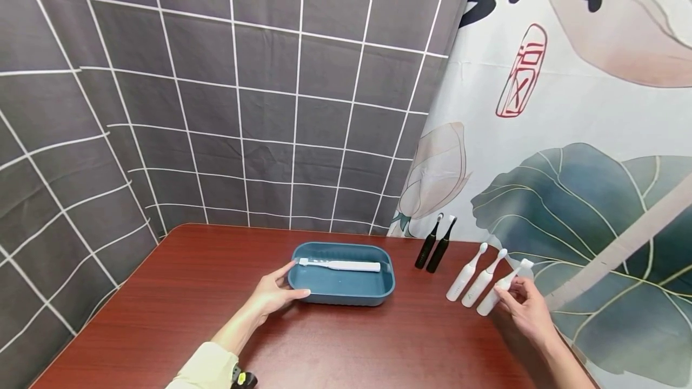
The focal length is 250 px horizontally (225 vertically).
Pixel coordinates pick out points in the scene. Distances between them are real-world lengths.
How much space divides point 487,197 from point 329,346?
59.2 cm

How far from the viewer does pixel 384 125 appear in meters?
0.596

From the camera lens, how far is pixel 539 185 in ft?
2.195

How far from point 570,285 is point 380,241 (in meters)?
0.459

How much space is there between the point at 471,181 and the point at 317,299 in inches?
20.62

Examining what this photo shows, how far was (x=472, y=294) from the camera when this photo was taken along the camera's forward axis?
1.900 ft

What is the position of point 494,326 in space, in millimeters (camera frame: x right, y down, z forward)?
(340, 328, 565)

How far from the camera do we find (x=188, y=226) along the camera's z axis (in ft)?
2.411

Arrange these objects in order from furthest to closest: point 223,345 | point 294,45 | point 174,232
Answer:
point 174,232 > point 294,45 > point 223,345

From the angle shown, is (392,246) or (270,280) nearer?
(270,280)

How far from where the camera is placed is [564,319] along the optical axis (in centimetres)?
57.6

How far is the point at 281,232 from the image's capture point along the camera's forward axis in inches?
30.69

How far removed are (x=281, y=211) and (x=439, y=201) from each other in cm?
45.7

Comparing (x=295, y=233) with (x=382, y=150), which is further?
(x=295, y=233)

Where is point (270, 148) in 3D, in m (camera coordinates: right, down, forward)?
(-0.177, -0.127, 0.626)

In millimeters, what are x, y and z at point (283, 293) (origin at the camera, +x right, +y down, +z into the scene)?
(-115, 215, 493)

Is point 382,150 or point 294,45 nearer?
point 294,45

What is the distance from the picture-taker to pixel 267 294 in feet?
1.561

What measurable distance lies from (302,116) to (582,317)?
78.6cm

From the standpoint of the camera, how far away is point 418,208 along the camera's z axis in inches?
28.55

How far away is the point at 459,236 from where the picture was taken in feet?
2.585

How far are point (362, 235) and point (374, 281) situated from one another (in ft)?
0.645

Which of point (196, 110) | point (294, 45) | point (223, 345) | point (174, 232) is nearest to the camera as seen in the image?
point (223, 345)
